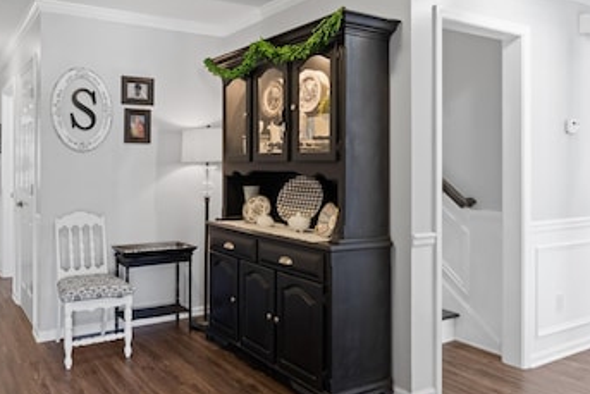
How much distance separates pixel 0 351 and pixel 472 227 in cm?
366

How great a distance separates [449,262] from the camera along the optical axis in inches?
168

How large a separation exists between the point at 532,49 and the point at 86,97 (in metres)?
3.24

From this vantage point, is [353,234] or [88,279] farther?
[88,279]

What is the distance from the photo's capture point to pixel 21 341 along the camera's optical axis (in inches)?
141

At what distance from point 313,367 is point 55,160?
241 centimetres

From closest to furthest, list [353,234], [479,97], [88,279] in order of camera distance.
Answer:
1. [353,234]
2. [88,279]
3. [479,97]

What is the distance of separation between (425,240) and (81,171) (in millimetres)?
2560

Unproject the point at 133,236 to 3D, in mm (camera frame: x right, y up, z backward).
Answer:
(-1386, -337, -4058)

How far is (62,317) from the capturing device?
3676 mm

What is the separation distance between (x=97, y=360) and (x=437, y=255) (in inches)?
92.7

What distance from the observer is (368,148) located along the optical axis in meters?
2.99

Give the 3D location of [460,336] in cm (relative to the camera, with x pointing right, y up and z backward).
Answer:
(121, -107, -423)

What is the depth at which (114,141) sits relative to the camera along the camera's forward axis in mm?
3927

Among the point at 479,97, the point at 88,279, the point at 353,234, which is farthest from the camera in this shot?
the point at 479,97

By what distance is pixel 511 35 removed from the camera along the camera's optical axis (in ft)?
11.8

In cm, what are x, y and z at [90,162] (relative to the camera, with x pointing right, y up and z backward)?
(-167, 28, -379)

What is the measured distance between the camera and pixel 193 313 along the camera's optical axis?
4.47 m

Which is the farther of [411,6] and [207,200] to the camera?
[207,200]

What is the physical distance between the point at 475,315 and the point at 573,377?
2.23 ft

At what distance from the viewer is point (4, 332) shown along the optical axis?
3729 mm

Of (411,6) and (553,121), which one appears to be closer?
(411,6)

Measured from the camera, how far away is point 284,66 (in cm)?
324
